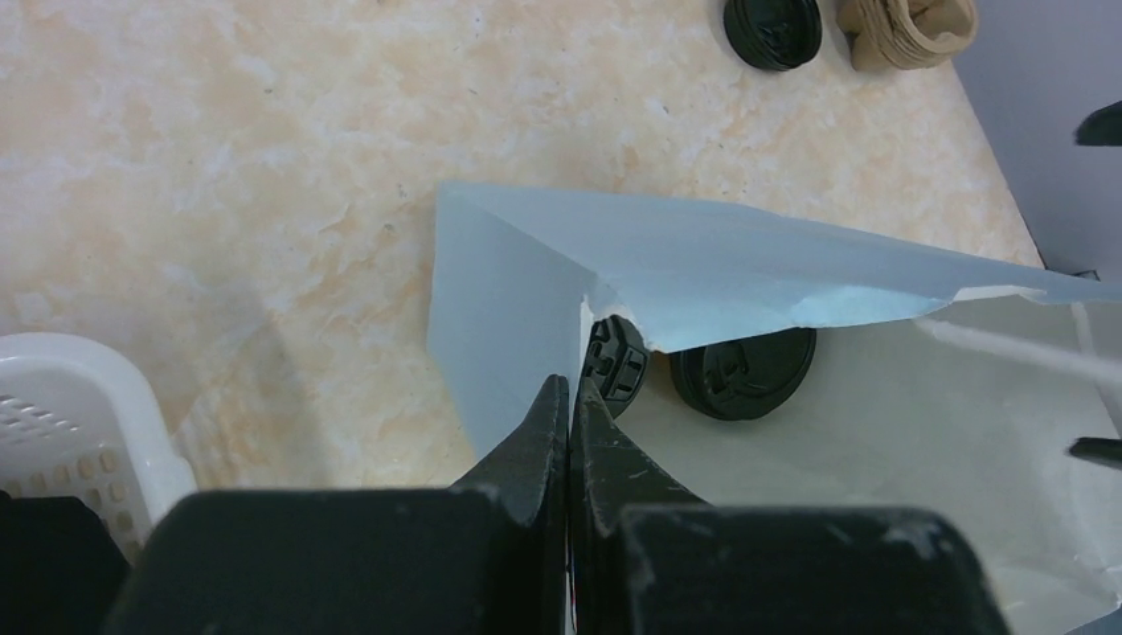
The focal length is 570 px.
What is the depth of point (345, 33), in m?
0.373
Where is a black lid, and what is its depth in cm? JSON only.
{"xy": [737, 376], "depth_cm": 31.2}
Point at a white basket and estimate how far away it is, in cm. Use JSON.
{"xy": [87, 450], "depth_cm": 28.7}
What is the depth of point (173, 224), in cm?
32.1
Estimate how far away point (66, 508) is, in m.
0.255
